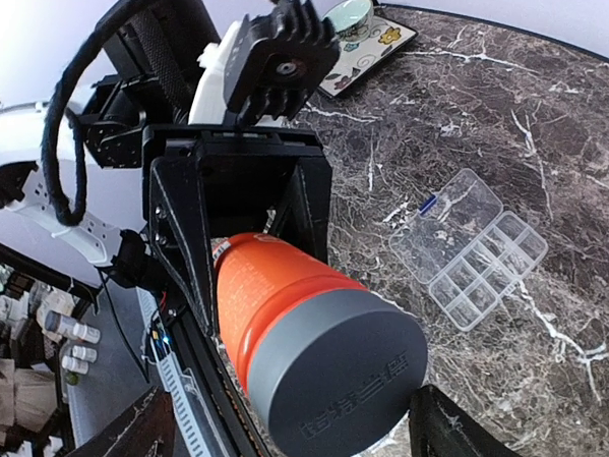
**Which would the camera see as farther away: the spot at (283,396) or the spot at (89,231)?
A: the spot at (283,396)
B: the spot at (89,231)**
B

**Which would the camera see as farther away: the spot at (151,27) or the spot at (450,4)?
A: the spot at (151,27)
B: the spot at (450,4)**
B

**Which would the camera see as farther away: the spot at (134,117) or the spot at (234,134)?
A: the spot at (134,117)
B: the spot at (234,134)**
A

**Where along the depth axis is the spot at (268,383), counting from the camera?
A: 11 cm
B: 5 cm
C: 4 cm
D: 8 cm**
D

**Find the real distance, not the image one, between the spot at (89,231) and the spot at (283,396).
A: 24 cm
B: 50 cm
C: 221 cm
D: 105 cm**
B

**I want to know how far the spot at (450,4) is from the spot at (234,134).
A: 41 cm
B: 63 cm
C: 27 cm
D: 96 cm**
B

